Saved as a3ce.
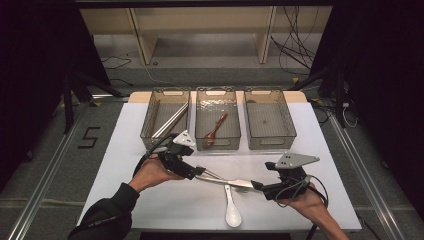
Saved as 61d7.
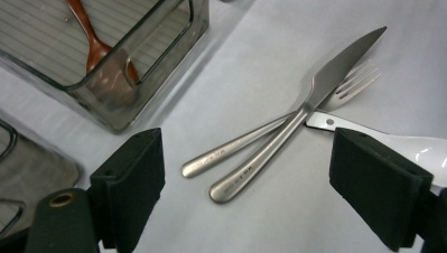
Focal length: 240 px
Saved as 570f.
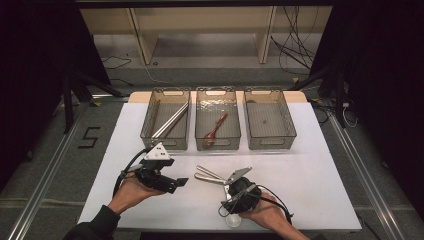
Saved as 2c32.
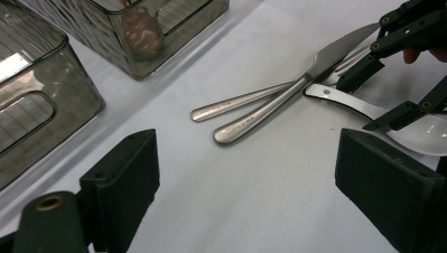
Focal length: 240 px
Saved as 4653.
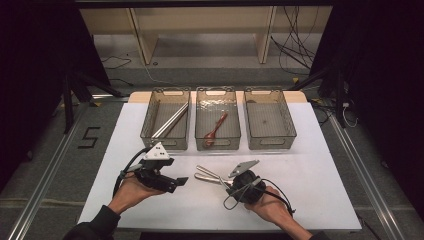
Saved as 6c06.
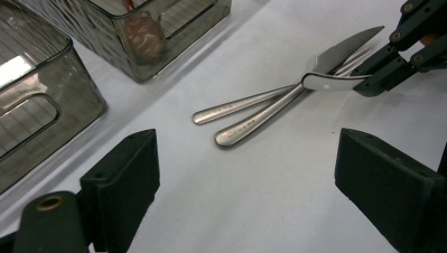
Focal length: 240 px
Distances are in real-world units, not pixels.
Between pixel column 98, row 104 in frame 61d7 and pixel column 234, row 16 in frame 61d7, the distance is 17 cm.
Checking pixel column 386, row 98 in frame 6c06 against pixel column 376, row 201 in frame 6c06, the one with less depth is pixel column 376, row 201 in frame 6c06.
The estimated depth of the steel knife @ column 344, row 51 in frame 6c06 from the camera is 25 cm.
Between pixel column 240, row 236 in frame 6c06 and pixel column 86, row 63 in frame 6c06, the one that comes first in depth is pixel column 240, row 236 in frame 6c06.
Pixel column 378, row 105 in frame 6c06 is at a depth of 24 cm.
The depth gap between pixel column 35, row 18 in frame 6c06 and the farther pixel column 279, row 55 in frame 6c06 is 9 cm.
